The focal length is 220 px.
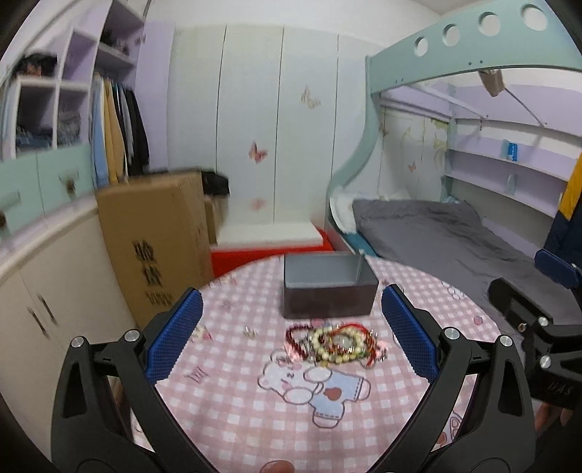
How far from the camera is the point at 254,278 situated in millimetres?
424

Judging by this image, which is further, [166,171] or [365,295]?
[166,171]

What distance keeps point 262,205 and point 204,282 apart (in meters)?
0.730

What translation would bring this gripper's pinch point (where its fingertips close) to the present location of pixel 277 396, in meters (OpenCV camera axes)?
(-0.017, 0.161, 0.069)

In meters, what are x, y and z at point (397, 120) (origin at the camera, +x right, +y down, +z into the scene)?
(0.792, -0.783, 1.445)

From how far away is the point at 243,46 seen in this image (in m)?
1.120

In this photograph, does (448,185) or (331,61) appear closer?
(331,61)

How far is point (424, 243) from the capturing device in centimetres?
100.9

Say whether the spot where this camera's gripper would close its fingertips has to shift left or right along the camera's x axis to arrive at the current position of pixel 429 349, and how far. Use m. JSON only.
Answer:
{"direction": "right", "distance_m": 0.049}

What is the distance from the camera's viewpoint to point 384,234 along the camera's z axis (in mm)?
1121

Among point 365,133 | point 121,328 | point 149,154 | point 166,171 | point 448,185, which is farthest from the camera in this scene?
point 448,185

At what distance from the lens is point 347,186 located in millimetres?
1572

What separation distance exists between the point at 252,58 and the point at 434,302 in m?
1.571

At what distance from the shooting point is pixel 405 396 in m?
0.182

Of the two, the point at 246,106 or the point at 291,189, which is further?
the point at 291,189

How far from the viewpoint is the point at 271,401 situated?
192 mm

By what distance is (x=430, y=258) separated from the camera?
2.902 ft

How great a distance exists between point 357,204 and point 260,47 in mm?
1236

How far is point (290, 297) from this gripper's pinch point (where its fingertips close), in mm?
191

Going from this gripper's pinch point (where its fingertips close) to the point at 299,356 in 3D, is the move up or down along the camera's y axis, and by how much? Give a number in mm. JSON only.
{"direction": "down", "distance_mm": 139}

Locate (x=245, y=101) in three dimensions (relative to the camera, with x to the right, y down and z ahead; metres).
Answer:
(-0.301, -0.782, 1.273)

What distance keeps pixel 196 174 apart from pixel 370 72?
1311mm

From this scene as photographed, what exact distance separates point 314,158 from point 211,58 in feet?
3.296

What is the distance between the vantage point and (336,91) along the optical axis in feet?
4.362

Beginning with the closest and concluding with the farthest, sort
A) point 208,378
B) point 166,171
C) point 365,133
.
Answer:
point 208,378
point 166,171
point 365,133

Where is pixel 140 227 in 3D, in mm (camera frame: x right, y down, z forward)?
(-605, 14, 750)

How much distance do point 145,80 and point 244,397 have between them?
1648mm
